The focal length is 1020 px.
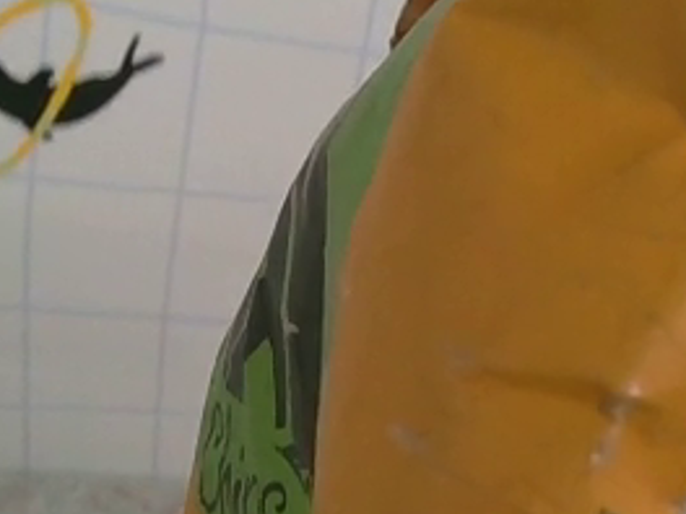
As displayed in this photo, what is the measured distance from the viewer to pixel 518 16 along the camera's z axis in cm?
6.9

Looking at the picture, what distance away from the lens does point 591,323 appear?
6.4 centimetres

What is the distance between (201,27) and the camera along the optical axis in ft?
1.656

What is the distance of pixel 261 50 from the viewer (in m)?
0.515

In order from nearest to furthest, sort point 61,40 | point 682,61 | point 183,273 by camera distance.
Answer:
1. point 682,61
2. point 61,40
3. point 183,273

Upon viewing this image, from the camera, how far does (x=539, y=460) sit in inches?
2.53

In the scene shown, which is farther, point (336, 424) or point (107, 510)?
point (107, 510)

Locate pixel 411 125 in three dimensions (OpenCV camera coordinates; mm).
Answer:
(5, -9, 74)

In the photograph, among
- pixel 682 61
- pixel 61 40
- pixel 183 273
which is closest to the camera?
pixel 682 61

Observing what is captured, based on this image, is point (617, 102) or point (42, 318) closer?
point (617, 102)

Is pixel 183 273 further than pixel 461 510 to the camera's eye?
Yes

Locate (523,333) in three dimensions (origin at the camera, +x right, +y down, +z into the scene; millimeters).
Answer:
(12, 5, 66)

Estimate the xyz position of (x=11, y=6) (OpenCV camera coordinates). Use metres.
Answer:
(-0.154, -0.116, 0.487)

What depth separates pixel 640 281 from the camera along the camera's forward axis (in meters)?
0.063

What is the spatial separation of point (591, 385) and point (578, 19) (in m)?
0.023

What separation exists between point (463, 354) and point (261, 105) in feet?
1.549

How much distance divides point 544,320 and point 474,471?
1.1 centimetres

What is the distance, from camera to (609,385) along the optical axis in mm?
63

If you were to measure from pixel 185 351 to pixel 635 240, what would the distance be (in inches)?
21.75

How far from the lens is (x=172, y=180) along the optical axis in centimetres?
54.4

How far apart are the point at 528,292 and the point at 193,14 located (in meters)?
0.459

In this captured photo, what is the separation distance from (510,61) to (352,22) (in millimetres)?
457

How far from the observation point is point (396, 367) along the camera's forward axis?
0.232 feet
